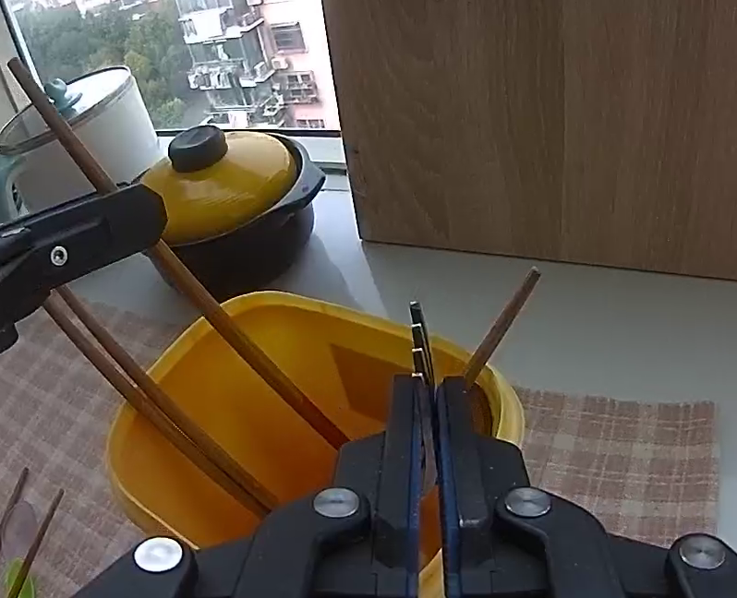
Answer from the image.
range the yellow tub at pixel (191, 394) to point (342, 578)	0.19 meters
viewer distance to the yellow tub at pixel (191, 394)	0.24 meters
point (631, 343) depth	0.36 meters
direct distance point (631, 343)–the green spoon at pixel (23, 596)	0.45 meters
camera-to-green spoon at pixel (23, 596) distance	0.29 meters
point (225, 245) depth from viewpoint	0.41 meters
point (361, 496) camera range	0.09 meters
